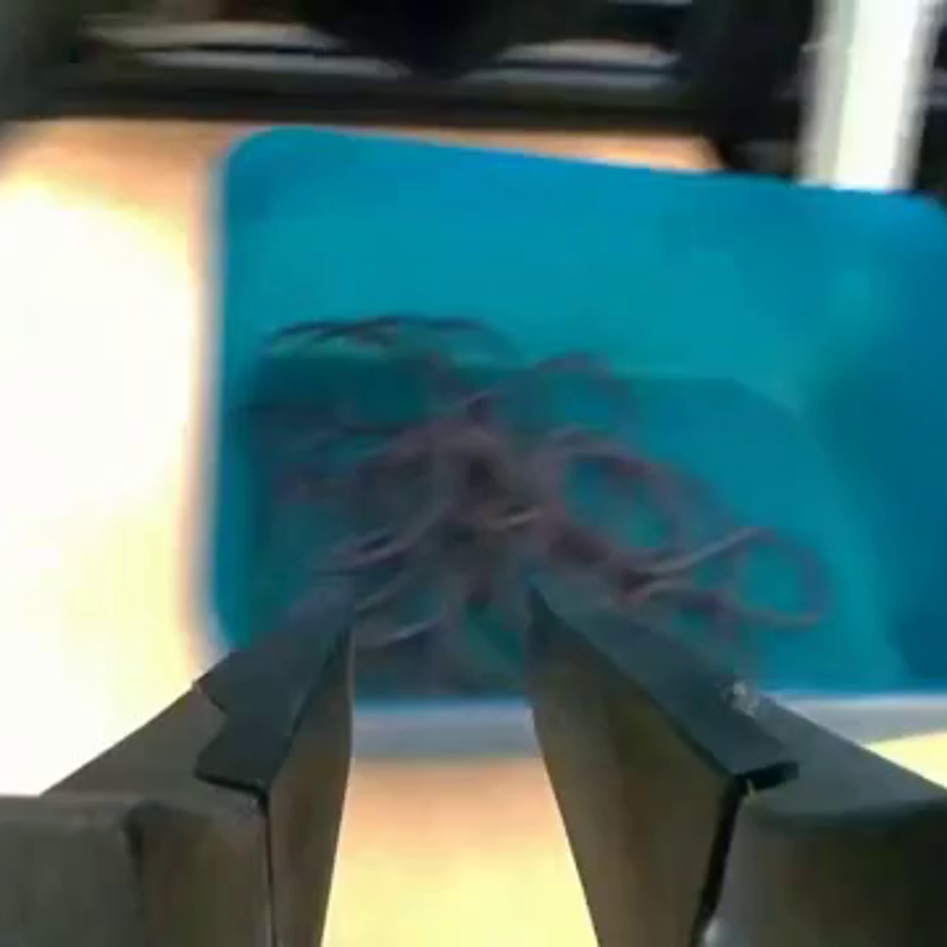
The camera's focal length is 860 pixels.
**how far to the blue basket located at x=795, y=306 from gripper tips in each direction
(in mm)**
Approximately 109 millimetres right, 21 millimetres up and 140 millimetres forward.

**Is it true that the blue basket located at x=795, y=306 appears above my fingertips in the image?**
Yes.

